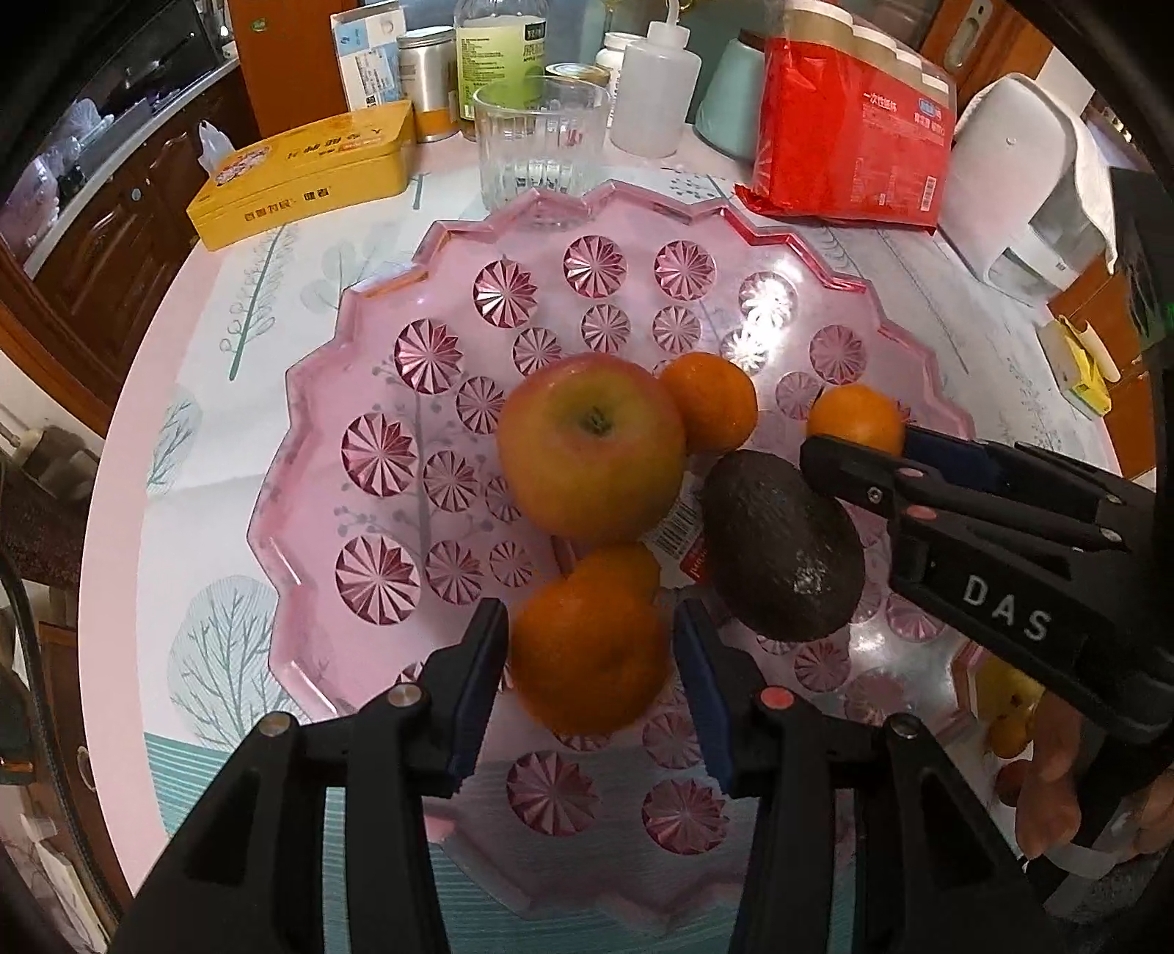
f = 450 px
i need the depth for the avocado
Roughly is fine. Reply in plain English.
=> Looks like 133 mm.
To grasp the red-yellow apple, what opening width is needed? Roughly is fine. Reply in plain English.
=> The red-yellow apple: about 61 mm.
